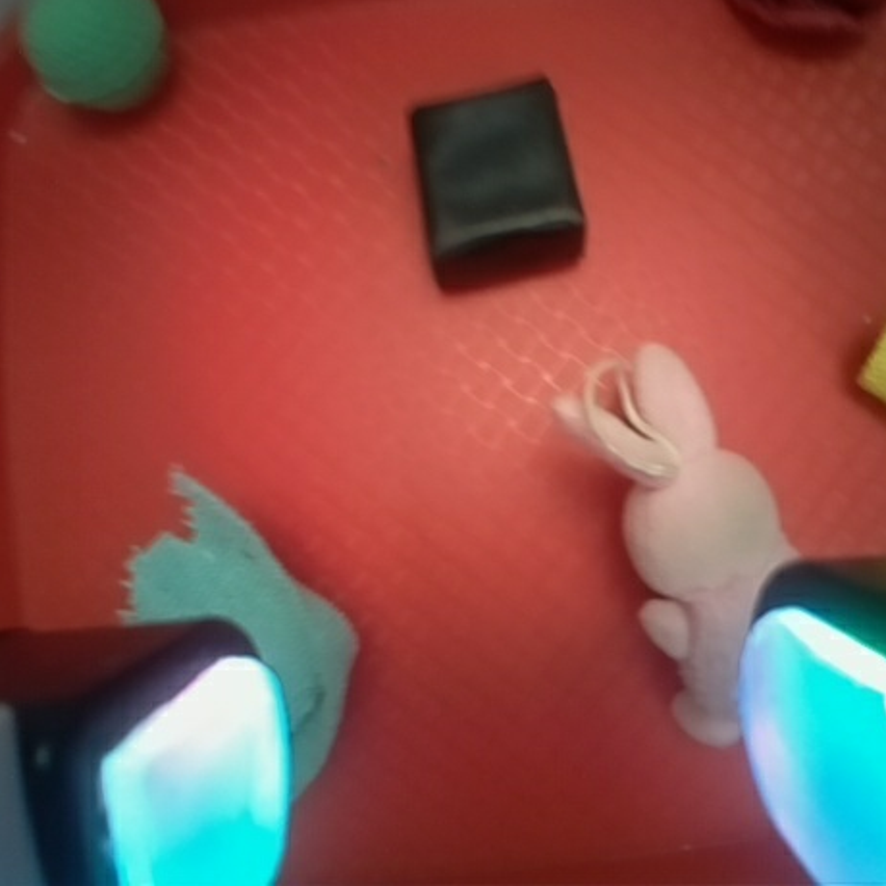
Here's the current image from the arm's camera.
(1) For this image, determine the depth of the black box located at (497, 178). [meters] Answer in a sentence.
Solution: Relative to the camera, the black box located at (497, 178) sits at a depth of 0.165 m.
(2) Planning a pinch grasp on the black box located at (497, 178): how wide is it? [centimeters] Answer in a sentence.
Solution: Width-wise, the black box located at (497, 178) comes in at 4.0 cm.
